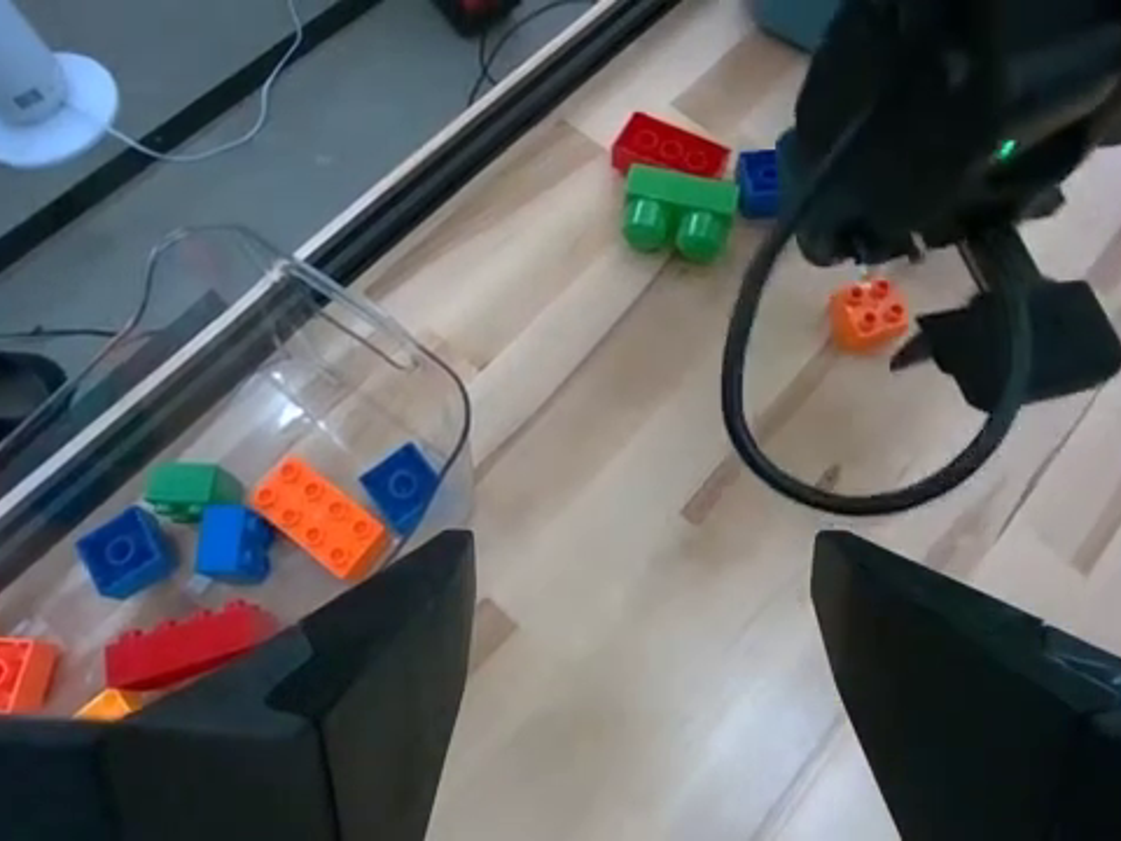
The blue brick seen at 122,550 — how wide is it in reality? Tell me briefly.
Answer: 0.037m or so.
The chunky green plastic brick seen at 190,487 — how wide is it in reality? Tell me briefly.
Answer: 0.028m or so.
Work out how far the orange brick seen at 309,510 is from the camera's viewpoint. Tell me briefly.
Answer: The depth is 0.365m.
